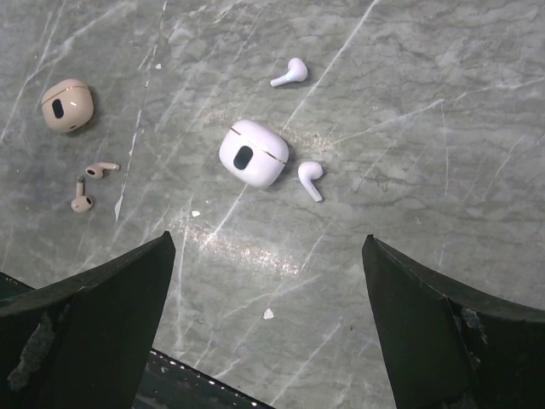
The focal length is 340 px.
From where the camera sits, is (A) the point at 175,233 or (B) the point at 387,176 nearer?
(B) the point at 387,176

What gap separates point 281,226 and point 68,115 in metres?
0.23

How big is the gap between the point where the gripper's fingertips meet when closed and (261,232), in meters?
0.13

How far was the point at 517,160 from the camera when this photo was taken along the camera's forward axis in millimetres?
220

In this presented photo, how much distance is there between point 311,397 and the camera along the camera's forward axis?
0.26 metres

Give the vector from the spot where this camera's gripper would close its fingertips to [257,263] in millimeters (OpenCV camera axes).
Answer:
(-12, 32, 128)

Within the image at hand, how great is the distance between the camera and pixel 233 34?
28.7 cm

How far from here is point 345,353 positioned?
10.01 inches

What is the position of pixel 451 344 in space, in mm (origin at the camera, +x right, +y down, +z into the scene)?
(38, 31, 72)

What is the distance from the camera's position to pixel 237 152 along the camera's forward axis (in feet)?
0.85

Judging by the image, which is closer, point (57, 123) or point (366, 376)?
point (366, 376)

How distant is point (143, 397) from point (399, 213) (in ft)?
0.93

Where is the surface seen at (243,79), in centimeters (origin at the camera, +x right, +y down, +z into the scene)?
(-3.0, -10.4, 28.4)

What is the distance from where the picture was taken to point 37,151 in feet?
1.18

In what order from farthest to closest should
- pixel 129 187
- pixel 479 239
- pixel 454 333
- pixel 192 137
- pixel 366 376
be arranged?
pixel 129 187 → pixel 192 137 → pixel 366 376 → pixel 479 239 → pixel 454 333

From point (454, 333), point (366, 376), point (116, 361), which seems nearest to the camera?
point (454, 333)

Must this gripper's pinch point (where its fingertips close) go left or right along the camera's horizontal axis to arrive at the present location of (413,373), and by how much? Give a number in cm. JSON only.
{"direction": "right", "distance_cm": 4.3}

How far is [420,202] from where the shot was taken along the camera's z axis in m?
0.24

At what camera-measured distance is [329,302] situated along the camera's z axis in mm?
258

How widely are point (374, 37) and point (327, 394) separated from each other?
275 millimetres

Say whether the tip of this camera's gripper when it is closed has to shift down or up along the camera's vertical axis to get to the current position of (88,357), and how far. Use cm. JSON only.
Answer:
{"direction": "down", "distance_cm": 2.1}

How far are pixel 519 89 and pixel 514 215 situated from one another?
8.3 centimetres

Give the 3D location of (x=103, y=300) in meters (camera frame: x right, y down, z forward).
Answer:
(-0.048, 0.027, 0.091)

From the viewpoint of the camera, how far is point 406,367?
0.10 meters

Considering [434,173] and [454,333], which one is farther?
[434,173]

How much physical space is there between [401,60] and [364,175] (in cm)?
8.9
